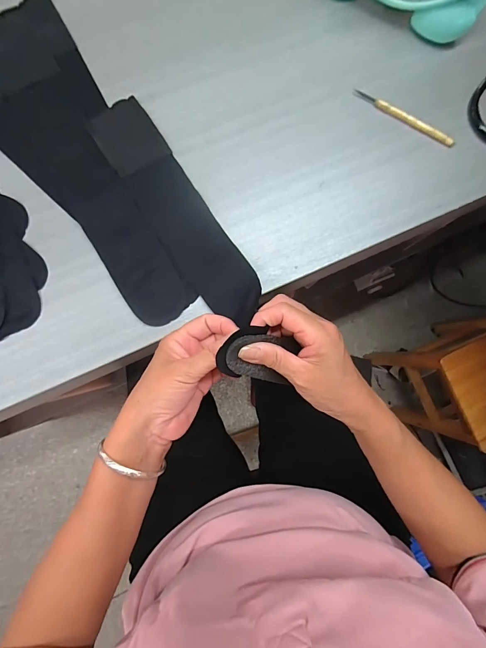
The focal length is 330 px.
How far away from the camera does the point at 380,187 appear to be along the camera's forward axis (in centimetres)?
42.4

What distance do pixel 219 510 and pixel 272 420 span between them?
0.554 feet

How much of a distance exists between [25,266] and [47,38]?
0.293 meters

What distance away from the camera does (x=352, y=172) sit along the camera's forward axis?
0.423m

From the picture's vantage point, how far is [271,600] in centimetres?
25.2

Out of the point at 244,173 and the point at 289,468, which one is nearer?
the point at 244,173

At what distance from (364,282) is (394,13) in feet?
2.135

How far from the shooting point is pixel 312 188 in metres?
0.420

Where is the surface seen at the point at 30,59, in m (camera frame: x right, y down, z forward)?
(-0.263, -0.327, 0.409)

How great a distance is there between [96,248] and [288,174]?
0.255m

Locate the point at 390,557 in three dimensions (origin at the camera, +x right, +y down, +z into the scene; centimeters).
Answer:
(14.2, 22.5, 32.0)

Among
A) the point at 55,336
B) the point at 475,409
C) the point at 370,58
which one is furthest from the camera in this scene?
the point at 475,409

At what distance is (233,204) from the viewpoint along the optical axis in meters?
0.413

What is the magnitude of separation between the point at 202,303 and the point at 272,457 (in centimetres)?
28.3

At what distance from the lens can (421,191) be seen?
1.405ft

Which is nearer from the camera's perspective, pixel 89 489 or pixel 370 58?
pixel 89 489

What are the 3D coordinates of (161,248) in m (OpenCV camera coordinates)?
(-0.098, -0.091, 0.400)

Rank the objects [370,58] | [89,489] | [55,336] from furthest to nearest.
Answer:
[370,58] → [55,336] → [89,489]

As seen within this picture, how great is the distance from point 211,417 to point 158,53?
53.3cm

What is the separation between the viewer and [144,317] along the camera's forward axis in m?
0.395

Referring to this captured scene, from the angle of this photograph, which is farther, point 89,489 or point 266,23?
point 266,23

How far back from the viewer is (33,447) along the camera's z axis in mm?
1068

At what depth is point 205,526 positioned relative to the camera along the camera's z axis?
1.235 ft
